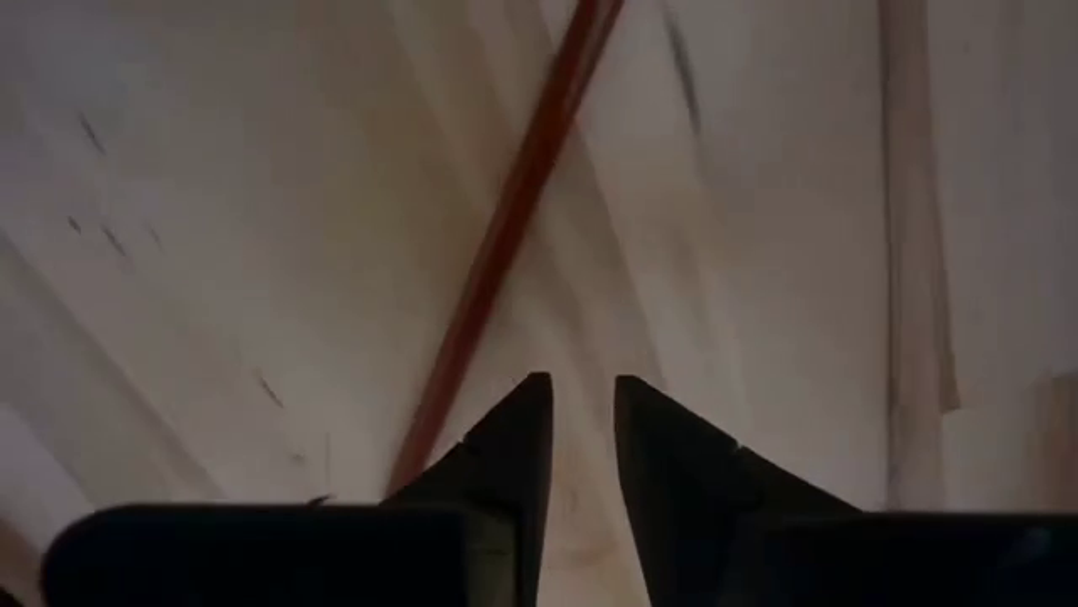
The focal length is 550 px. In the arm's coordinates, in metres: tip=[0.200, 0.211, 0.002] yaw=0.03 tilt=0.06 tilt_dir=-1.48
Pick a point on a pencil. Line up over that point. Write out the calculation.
Pencil: pixel (507, 221)
Going straight down, the gripper lands at: (586, 359)
Offset right in the picture ≈ -0.017 m
Offset up in the picture ≈ 0.033 m
Picture right, in the arm's axes = (cos(yaw), sin(yaw)) = (cos(0.03), sin(0.03)) = (1.000, 0.030)
Picture up, in the arm's axes = (-sin(yaw), cos(yaw)) = (-0.030, 1.000)
Move = offset right × picture right + offset up × picture up = -0.017 × (1.000, 0.030) + 0.033 × (-0.030, 1.000) = (-0.018, 0.032) m
Goal = tip + move = (0.200, 0.211) + (-0.018, 0.032) = (0.182, 0.243) m
Length of the move = √((-0.018)² + 0.032²) = 0.037 m
Lined up before the move (within 0.02 m)? 0.037 ≥ 0.02, so no
